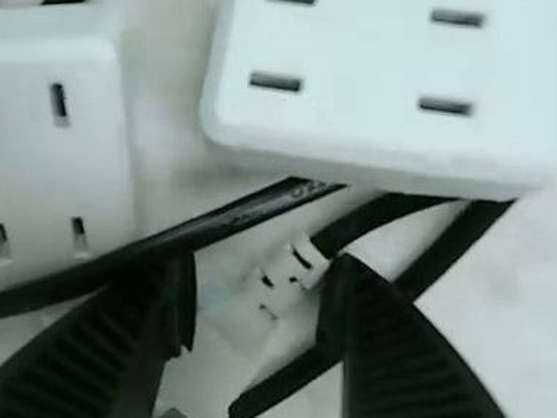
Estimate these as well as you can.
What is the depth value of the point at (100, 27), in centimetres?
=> 10.4cm
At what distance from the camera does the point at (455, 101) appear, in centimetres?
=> 10.0cm
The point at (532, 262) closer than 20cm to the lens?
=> yep
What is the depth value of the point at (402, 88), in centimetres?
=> 10.0cm
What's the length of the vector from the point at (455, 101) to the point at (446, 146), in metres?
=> 0.007m
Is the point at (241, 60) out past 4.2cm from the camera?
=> yep
